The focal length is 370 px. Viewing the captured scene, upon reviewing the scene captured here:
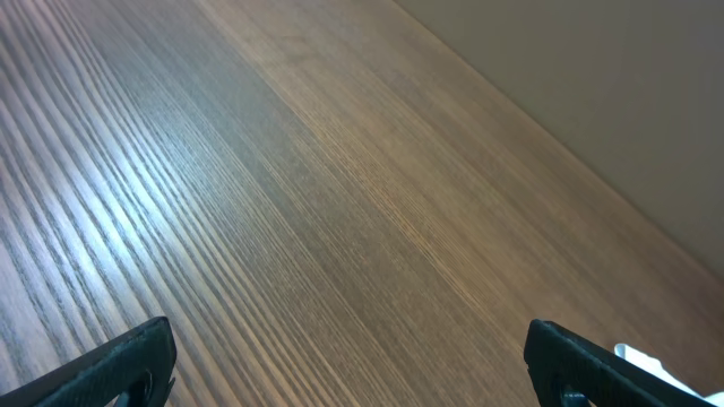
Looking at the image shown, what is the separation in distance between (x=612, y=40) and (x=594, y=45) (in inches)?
0.80

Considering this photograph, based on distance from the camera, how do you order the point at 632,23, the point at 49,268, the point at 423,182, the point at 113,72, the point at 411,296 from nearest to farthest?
1. the point at 49,268
2. the point at 411,296
3. the point at 113,72
4. the point at 423,182
5. the point at 632,23

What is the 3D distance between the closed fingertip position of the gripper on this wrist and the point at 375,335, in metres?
0.149

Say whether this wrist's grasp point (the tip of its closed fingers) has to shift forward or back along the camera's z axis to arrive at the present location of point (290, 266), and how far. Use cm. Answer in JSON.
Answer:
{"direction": "forward", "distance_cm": 14.7}

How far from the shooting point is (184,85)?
30.9 cm

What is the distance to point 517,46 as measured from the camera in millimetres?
543

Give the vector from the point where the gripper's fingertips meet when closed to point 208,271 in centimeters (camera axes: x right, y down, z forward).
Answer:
(-8.9, 0.6, 12.3)

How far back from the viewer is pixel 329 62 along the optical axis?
1.404ft

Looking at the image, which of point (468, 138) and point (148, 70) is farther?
point (468, 138)

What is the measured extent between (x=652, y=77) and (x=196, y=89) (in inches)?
20.64

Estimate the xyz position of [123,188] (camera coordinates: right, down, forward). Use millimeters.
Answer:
(-148, -9, 230)

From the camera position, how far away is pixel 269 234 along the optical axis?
0.823 feet

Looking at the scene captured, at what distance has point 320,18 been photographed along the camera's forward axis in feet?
1.615

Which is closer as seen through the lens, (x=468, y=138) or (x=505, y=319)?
(x=505, y=319)

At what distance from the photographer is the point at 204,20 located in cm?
38.0

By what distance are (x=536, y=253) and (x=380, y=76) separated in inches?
10.77

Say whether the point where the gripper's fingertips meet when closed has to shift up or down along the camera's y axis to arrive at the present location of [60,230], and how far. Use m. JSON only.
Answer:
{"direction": "up", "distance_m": 0.020}

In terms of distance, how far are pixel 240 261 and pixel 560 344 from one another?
0.626 feet

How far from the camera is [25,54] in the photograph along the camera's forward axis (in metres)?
0.264

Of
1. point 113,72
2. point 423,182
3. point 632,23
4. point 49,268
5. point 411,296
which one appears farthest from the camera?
point 632,23

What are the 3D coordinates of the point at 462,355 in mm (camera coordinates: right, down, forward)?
(71, 105, 251)

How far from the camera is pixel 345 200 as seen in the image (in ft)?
0.982

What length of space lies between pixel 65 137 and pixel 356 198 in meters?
0.206

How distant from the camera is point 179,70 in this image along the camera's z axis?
31.8cm

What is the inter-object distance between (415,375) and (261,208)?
0.151 metres

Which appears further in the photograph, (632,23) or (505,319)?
(632,23)

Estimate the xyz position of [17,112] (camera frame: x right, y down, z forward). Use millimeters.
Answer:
(-218, -58, 233)
